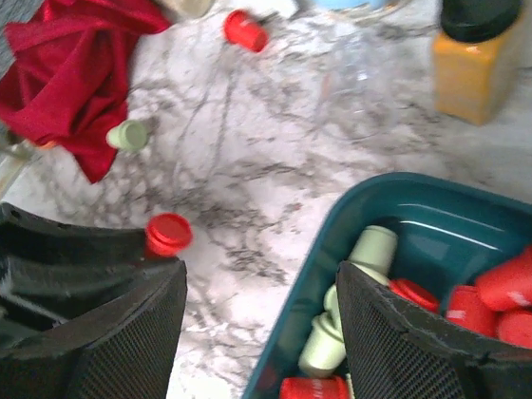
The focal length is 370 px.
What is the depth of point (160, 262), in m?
0.279
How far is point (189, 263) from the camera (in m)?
0.376
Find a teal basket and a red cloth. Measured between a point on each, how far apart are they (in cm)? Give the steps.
Teal basket: at (458, 231), depth ≈ 26.6 cm
Red cloth: at (61, 94), depth ≈ 43.1 cm
Difference across the image ≈ 40.9 cm
Depth difference = 43.1 − 26.6 = 16.5 cm
Total distance = √(difference across the image² + depth difference²) = √(40.9² + 16.5²) = 44.1 cm
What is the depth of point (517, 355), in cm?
6.0
